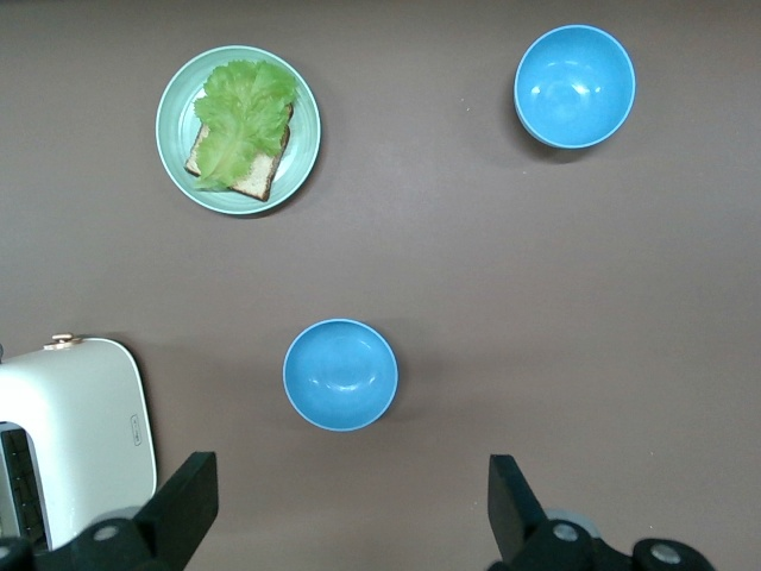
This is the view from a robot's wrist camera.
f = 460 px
What's the lateral misalignment of the white toaster at column 77, row 458 relative to the jaws?
[a] right 30 centimeters
[b] left 30 centimeters
Answer: b
would 10 centimeters of forward travel leave the gripper short of the white toaster at column 77, row 458
[a] Yes
[b] No
Answer: a
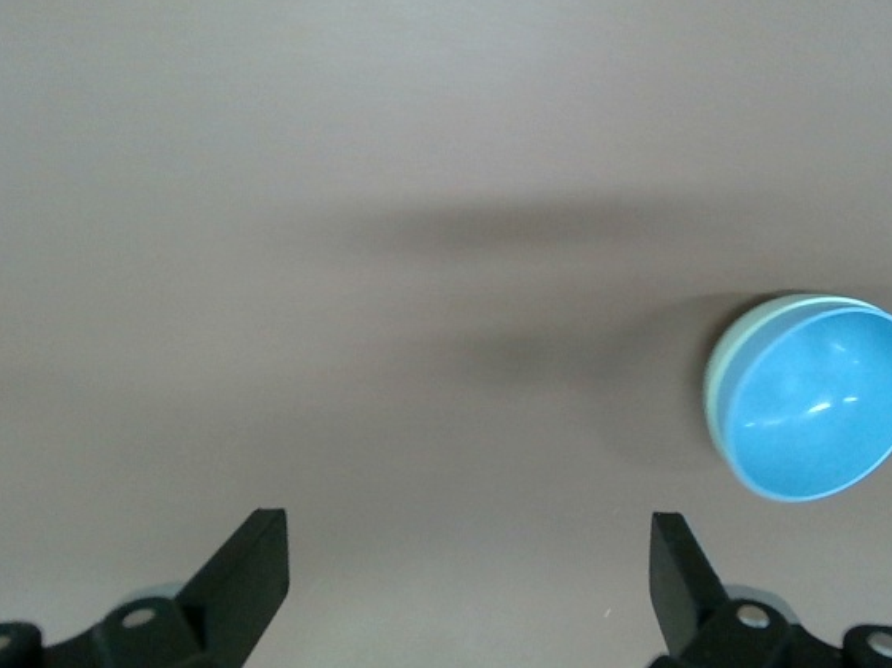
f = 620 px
What's the lateral misalignment of the medium-blue bowl at column 814, row 374 relative to the jaws?
[a] left 22 centimeters
[b] right 22 centimeters
Answer: b
would 12 centimeters of forward travel leave the gripper short of the medium-blue bowl at column 814, row 374
[a] Yes
[b] No
Answer: a
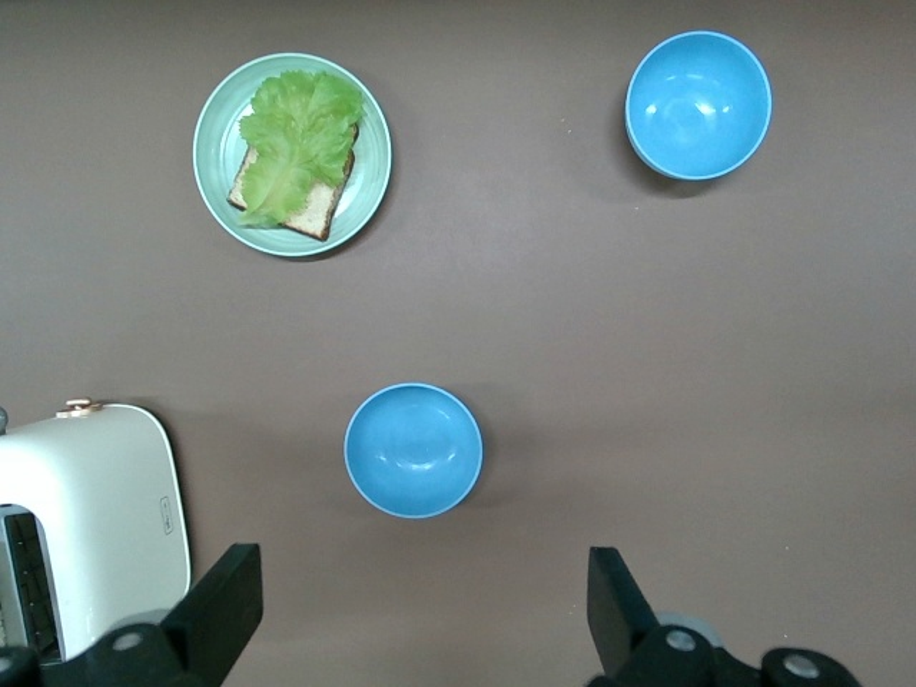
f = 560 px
What's the lateral misalignment of the white toaster at column 93, row 536 relative to the jaws?
[a] left 30 centimeters
[b] right 30 centimeters
Answer: a
would 20 centimeters of forward travel leave the gripper short of the white toaster at column 93, row 536
[a] No
[b] Yes
Answer: b
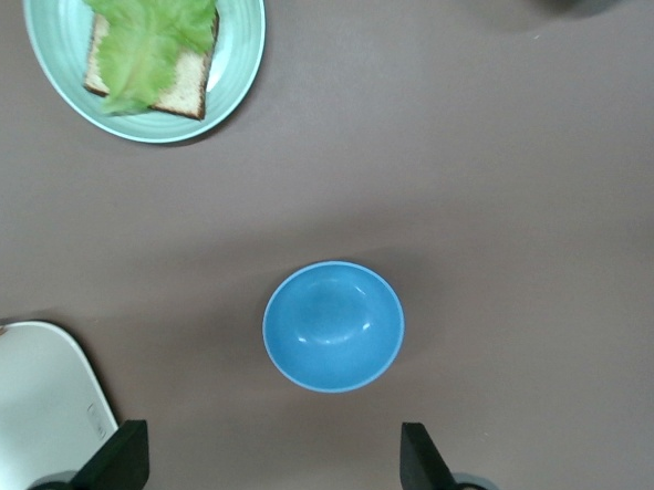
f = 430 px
What's the lateral misalignment of the green plate at column 60, row 24 relative to the jaws?
[a] left 20 centimeters
[b] right 20 centimeters
Answer: a
would 10 centimeters of forward travel leave the gripper short of the medium-blue bowl at column 333, row 320
[a] No
[b] Yes
Answer: b
